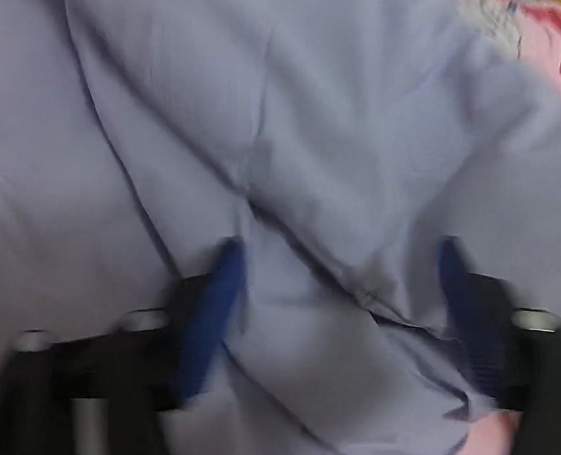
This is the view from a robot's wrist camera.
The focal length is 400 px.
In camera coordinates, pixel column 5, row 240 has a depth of 4.7 in.
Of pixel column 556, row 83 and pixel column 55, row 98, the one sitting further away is pixel column 556, row 83.
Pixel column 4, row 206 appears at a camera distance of 4.9 in.
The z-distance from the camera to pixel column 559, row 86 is 26.6 in.
